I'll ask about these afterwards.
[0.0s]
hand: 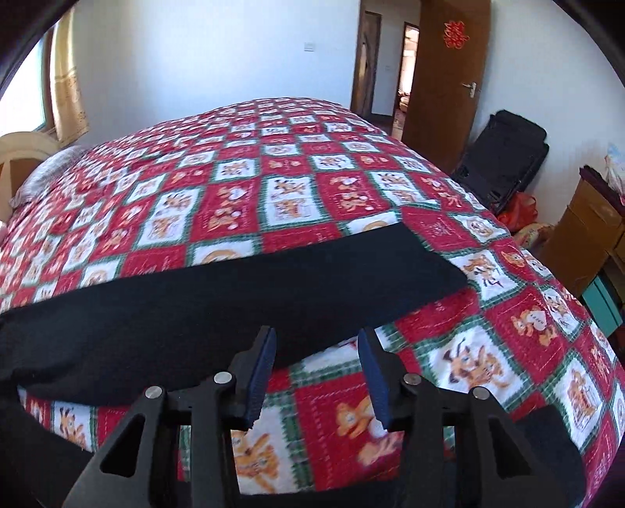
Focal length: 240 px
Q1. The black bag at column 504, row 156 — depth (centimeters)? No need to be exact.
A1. approx. 121 cm

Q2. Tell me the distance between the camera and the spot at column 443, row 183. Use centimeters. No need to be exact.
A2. approx. 44 cm

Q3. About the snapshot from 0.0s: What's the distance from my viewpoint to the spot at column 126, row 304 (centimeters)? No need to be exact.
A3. approx. 20 cm

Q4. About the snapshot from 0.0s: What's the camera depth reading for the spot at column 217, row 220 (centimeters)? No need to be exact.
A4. approx. 31 cm

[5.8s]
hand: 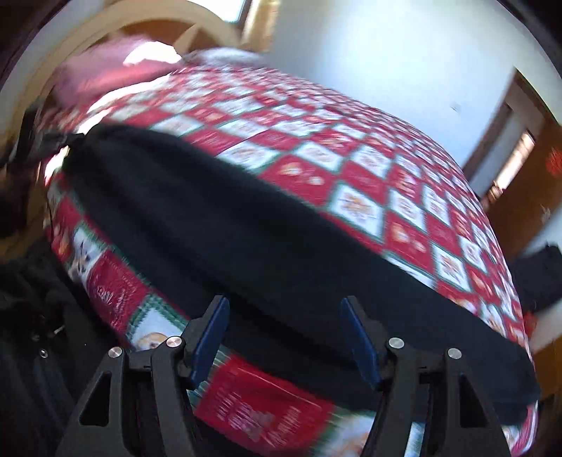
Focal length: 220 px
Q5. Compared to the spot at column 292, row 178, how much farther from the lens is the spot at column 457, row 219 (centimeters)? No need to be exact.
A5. approx. 11 cm

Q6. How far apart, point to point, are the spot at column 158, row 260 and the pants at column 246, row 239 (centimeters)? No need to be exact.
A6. approx. 9 cm

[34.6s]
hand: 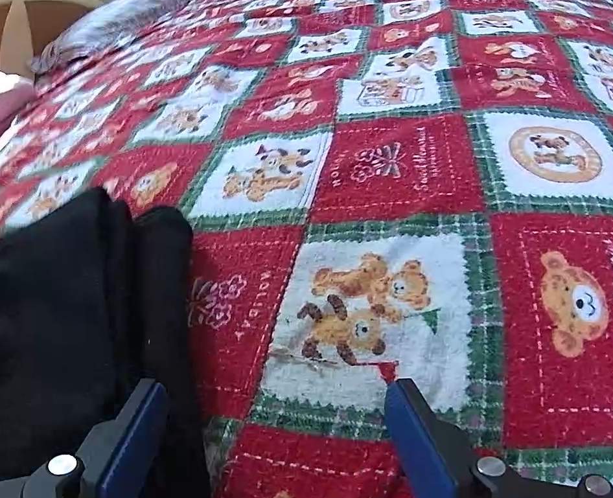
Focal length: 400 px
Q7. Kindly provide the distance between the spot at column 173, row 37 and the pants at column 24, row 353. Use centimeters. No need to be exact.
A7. approx. 70 cm

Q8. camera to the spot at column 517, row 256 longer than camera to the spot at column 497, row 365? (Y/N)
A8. Y

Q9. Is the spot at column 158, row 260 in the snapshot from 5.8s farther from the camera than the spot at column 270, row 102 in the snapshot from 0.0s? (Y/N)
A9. N

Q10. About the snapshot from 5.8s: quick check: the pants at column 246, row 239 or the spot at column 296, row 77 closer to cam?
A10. the pants at column 246, row 239

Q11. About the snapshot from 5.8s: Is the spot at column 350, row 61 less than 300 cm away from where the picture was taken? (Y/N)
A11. Y

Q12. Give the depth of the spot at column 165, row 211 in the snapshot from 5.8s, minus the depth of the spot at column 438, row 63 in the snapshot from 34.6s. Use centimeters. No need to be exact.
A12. -8 cm

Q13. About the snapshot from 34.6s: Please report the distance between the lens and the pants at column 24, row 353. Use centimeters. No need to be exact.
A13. approx. 13 cm

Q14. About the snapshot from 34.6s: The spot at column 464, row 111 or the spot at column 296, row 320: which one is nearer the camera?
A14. the spot at column 296, row 320

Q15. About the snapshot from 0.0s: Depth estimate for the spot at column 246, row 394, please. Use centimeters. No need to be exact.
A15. approx. 7 cm

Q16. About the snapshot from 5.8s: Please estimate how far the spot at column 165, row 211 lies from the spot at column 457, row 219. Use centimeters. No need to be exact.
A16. approx. 60 cm

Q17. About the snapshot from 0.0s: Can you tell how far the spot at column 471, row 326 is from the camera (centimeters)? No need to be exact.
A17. approx. 18 cm

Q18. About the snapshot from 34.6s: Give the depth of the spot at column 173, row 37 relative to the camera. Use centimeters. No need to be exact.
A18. approx. 65 cm

